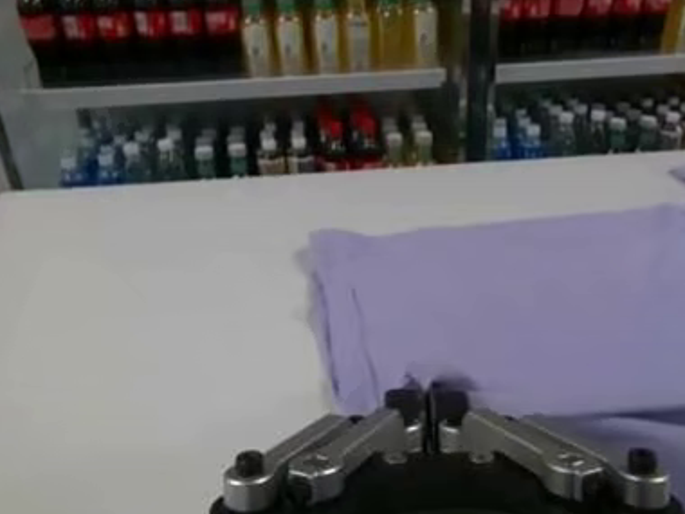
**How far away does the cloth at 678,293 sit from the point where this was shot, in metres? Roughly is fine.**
0.36

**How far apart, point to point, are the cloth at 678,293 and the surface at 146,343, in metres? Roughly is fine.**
0.33

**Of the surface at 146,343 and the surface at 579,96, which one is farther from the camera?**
surface at 579,96

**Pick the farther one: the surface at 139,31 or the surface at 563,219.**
surface at 139,31

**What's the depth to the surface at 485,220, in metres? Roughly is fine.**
0.47

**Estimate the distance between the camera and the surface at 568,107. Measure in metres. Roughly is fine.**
1.47

